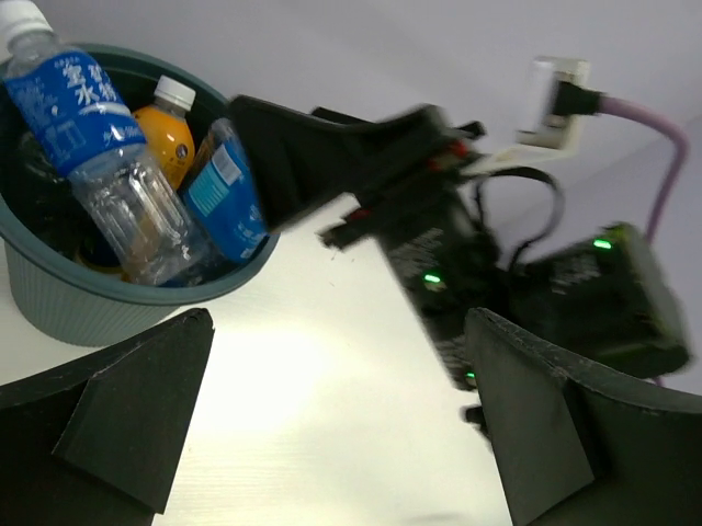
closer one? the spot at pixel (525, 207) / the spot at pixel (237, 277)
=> The spot at pixel (237, 277)
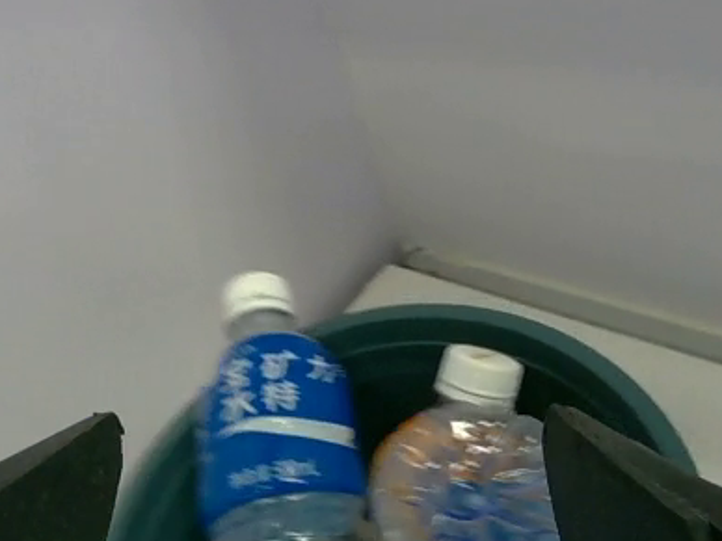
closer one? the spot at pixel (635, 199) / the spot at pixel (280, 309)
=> The spot at pixel (280, 309)
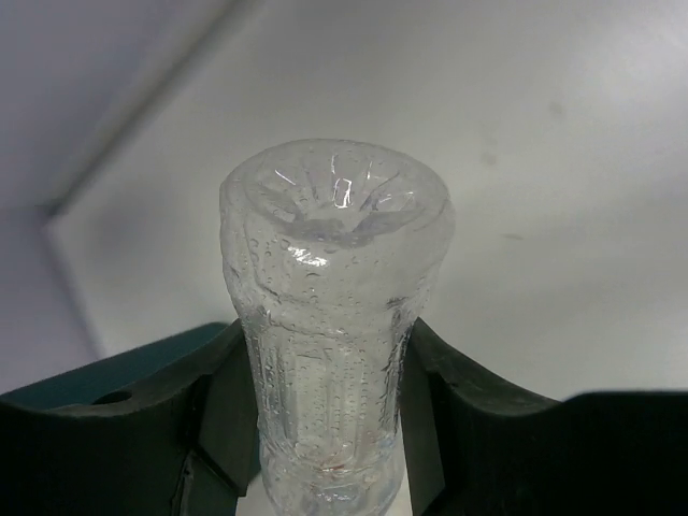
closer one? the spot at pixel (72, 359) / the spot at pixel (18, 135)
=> The spot at pixel (18, 135)
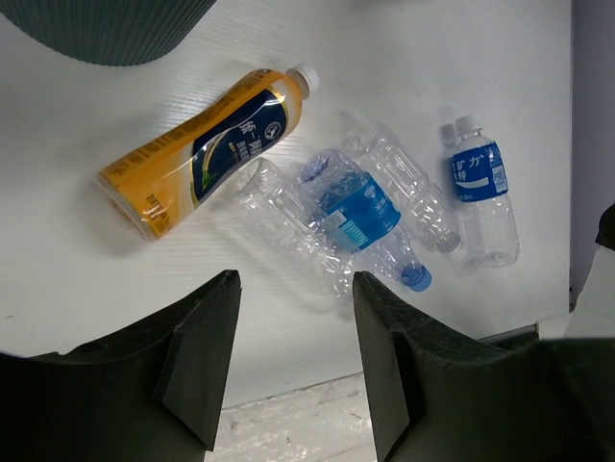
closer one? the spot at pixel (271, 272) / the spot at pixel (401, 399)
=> The spot at pixel (401, 399)
